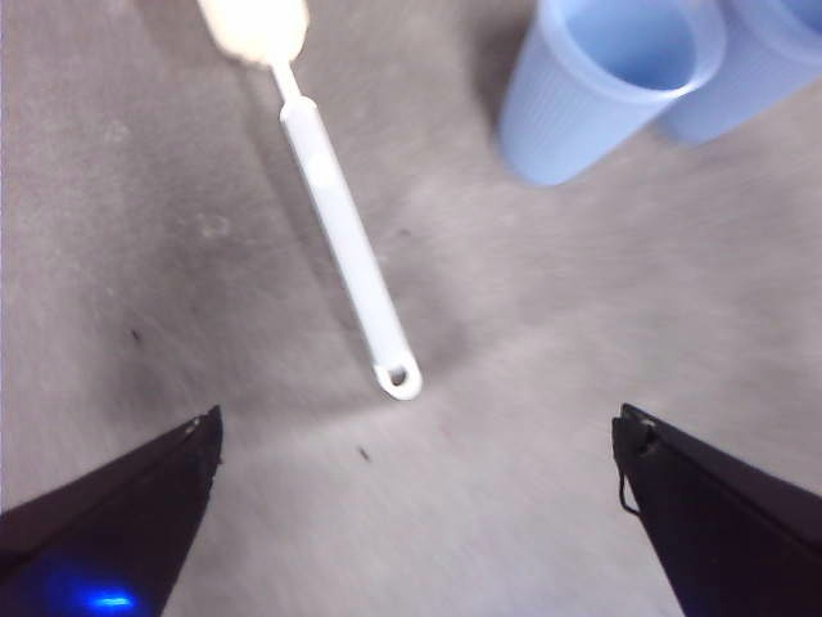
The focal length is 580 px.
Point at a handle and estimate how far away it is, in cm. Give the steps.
Location: (392, 359)
Edge pixels: (289, 96), (407, 399)
Apparent size = √((407 - 289)² + (399 - 96)²) = 325 px
Actual size ≈ 17.0 cm
Distance = focal length · actual size / apparent size = 580 · 17.0 / 325 = 30.3 cm
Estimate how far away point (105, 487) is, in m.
0.09
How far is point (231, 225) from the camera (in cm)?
30.0
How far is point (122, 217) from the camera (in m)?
0.29
